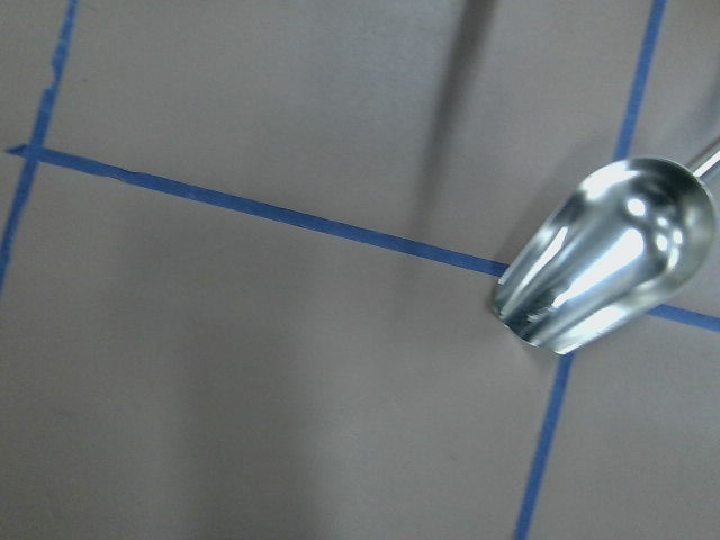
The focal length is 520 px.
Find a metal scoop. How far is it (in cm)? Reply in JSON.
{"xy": [633, 233], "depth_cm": 35.2}
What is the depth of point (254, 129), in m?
0.367
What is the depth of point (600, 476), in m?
0.377
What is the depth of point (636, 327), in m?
0.378
